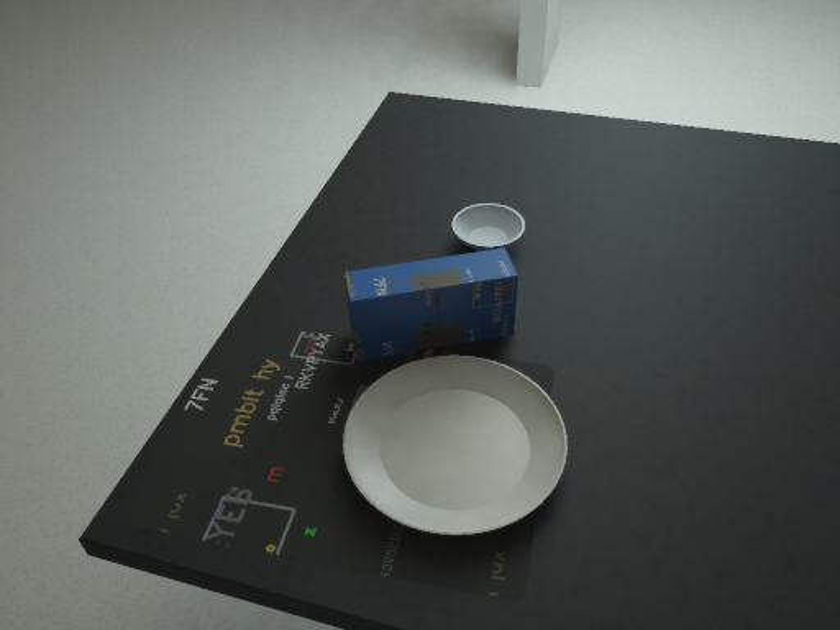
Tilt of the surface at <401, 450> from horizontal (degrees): 0°
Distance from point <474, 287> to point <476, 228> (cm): 20.6 centimetres
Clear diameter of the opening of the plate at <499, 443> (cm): 20.1 centimetres
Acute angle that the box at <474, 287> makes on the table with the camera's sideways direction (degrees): 11°
